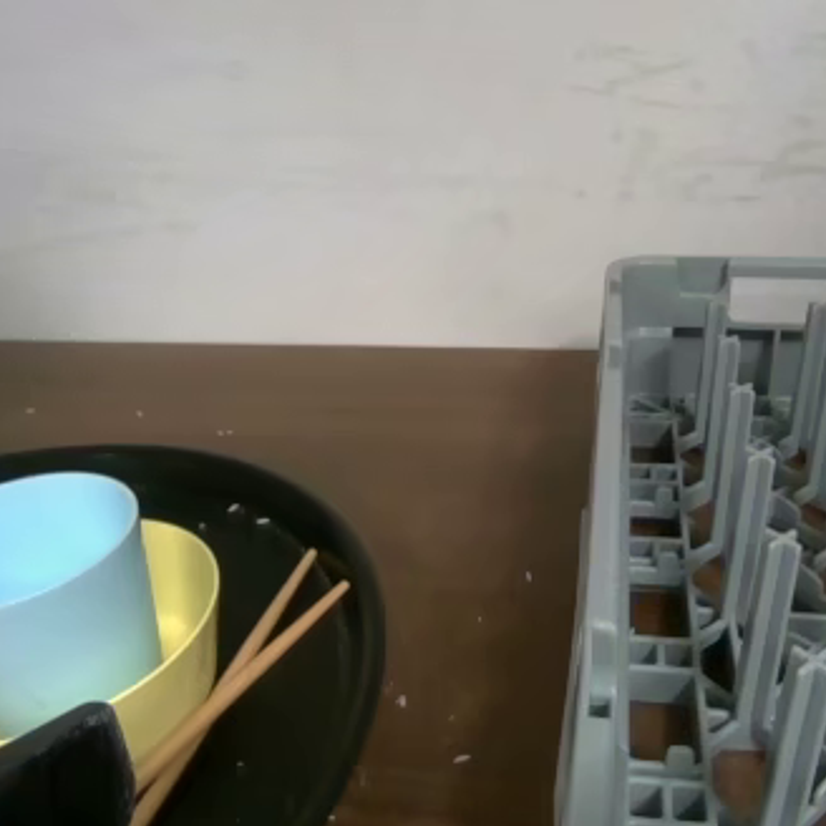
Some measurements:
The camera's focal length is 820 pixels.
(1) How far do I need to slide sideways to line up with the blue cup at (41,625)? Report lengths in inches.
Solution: left by 5.6 in
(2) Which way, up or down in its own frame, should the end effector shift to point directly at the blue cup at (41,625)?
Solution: down
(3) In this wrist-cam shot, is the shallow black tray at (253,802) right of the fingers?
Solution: no
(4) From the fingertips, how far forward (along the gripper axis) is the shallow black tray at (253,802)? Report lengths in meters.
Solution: 0.131 m
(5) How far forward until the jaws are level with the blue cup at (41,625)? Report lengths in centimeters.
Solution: 12.8 cm
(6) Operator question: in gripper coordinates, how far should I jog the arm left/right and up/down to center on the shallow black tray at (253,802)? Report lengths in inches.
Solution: left by 3.5 in, down by 6.1 in
